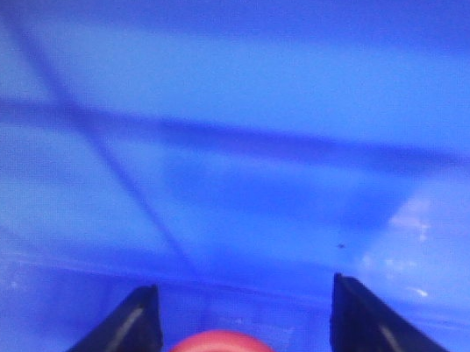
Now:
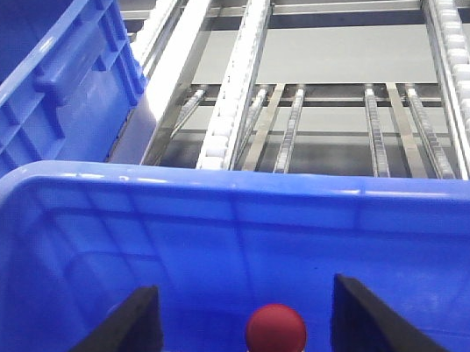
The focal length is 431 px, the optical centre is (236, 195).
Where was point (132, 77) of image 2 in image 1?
out of view
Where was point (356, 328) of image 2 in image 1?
on the gripper
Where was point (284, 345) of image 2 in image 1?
out of view
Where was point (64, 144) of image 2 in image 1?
out of view
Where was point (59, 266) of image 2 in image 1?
out of view
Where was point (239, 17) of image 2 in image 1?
out of view
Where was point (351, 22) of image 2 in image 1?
out of view
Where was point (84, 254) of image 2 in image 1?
out of view
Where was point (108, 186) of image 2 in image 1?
out of view
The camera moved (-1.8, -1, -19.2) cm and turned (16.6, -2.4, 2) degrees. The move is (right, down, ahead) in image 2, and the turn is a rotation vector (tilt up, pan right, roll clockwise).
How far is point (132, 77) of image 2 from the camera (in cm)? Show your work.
Match in image 1: out of view, so can't triangulate
Depth ≈ 55.0 cm
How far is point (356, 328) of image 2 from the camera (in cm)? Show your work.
Match in image 1: it moves with the camera, so can't triangulate
Depth ≈ 9.5 cm
